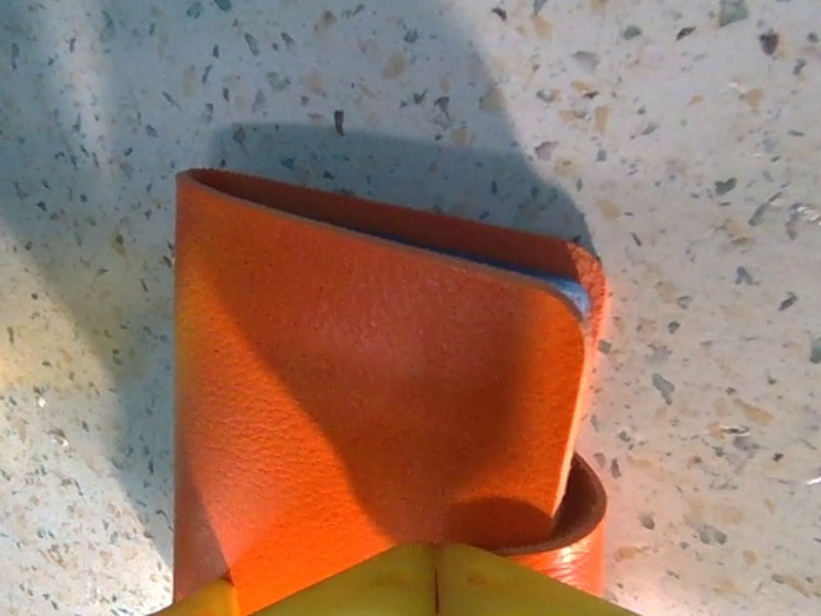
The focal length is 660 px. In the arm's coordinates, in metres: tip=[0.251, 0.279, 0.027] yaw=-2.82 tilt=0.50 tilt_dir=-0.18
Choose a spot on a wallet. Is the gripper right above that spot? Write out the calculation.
Wallet: at (384, 363)
Where the gripper would land: (484, 521)
Offset right in the image ≈ -0.009 m
Offset up in the image ≈ 0.030 m
Image right, in the arm's axes = (cos(yaw), sin(yaw)) = (cos(-2.82), sin(-2.82)) = (-0.949, -0.316)
Image up, in the arm's axes = (-sin(yaw), cos(yaw)) = (0.316, -0.949)
Move = offset right × image right + offset up × image up = -0.009 × (-0.949, -0.316) + 0.030 × (0.316, -0.949) = (0.018, -0.026) m
Goal = tip + move = (0.251, 0.279) + (0.018, -0.026) = (0.269, 0.253) m
Length of the move = √(0.018² + (-0.026)²) = 0.032 m
Lined up (within 0.02 m)? 0.032 ≥ 0.02, so no
